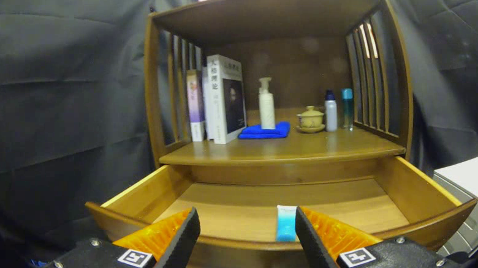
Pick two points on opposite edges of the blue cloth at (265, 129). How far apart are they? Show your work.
Physical span ≈ 13.9 cm
Edge pixels: (241, 131), (289, 129)
Span in pixels = √((289 − 241)² + (131 − 129)²) = 48 px
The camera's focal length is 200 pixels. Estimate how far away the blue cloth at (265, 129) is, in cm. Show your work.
Distance from the camera = focal length × physical span ÷ span in pixels = 200 × 13.9 ÷ 48 = 57.9 cm
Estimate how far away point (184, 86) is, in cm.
55.3
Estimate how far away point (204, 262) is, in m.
0.17
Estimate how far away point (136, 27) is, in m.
0.99
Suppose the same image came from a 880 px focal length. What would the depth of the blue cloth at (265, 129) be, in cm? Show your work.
Distance from the camera = focal length × physical span ÷ span in pixels = 880 × 13.9 ÷ 48 = 254.8 cm
